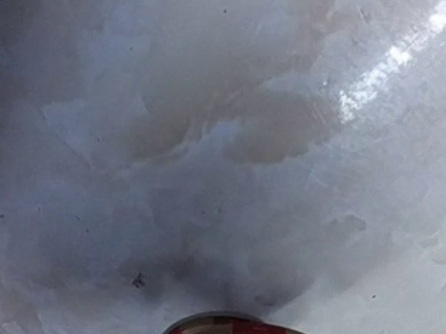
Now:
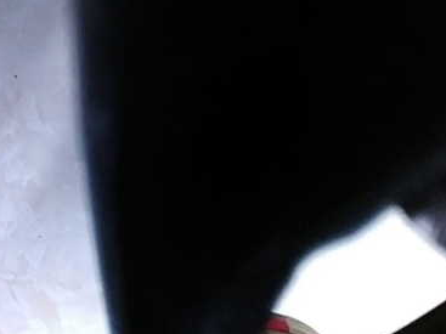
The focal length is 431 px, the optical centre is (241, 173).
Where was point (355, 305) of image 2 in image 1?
[440, 306]
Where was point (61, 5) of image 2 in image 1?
out of view
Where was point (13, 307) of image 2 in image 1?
out of view
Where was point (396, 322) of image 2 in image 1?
out of view
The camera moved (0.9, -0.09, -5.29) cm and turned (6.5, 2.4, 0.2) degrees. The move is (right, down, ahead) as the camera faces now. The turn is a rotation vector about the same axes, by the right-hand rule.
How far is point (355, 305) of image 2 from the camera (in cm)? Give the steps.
In image 1: (440, 306)
Lens distortion: too large to triangulate
Depth by eye ≈ 16.7 cm
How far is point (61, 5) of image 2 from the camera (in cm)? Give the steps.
In image 1: out of view, so can't triangulate
Depth by eye ≈ 12.2 cm
